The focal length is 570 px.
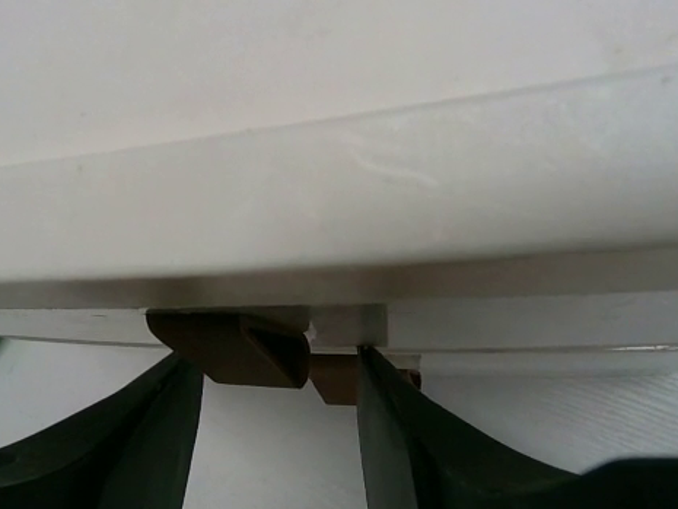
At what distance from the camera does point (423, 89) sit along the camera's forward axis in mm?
68

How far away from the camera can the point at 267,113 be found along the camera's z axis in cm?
7.3

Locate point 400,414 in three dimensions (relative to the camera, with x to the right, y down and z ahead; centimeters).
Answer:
(1.0, 2.7, 9.6)

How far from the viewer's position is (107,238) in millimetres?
71

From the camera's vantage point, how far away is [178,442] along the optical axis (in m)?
0.118

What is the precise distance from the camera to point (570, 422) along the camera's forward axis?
267 mm

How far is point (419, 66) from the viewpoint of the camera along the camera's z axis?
0.225 ft

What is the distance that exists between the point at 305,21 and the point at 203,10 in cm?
1.6

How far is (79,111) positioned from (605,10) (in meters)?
0.069

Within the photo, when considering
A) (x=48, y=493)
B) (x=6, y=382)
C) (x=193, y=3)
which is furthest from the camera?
(x=6, y=382)

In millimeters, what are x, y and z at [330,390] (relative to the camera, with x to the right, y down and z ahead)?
(-3, 44, 181)

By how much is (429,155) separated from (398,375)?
70 millimetres

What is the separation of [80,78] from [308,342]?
78mm

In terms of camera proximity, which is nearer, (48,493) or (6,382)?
(48,493)

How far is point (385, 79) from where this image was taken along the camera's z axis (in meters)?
0.070

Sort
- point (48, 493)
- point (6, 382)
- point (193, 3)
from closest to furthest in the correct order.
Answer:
1. point (48, 493)
2. point (193, 3)
3. point (6, 382)

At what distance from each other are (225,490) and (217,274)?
0.917 feet

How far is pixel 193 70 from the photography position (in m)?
0.079

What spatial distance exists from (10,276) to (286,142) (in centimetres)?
4.2

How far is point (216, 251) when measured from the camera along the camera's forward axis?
2.61 inches

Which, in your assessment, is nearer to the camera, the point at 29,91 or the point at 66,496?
the point at 66,496

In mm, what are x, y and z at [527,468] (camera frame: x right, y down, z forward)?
(25, 28, 74)
